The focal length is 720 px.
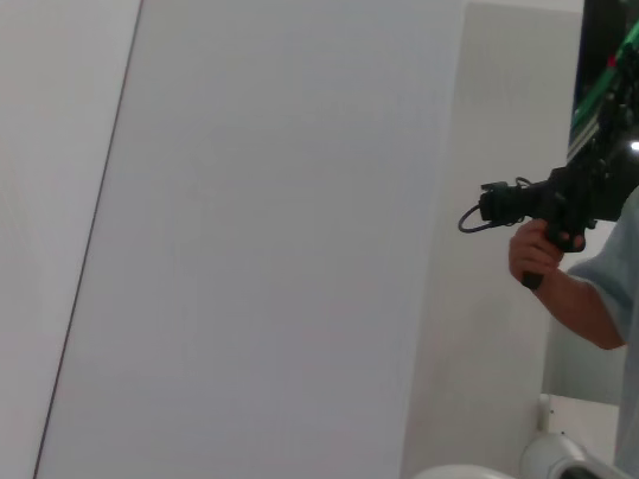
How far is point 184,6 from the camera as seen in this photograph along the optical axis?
792 millimetres

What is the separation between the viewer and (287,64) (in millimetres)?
801

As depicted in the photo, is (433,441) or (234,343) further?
(433,441)

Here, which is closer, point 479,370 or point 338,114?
point 338,114

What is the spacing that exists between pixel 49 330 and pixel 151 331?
102mm

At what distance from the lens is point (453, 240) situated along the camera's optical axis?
1.758 metres

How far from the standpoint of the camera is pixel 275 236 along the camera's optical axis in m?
0.769

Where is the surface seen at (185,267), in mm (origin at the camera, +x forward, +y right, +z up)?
(749, -140, -29)

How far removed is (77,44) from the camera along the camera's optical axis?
25.45 inches

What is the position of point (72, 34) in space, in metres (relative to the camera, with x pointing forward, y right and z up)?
(0.636, -0.218, 0.181)

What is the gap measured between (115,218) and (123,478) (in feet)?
0.856

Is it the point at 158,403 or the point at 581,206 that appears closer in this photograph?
the point at 158,403

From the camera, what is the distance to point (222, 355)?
2.440 feet

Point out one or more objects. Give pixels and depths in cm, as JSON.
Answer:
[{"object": "person", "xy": [622, 297], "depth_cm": 108.2}]

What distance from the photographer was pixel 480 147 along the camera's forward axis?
1828 mm

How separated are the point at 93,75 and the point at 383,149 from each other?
31.5 centimetres

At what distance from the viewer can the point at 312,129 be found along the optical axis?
79.3 cm

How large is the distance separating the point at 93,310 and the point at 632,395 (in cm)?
71.4
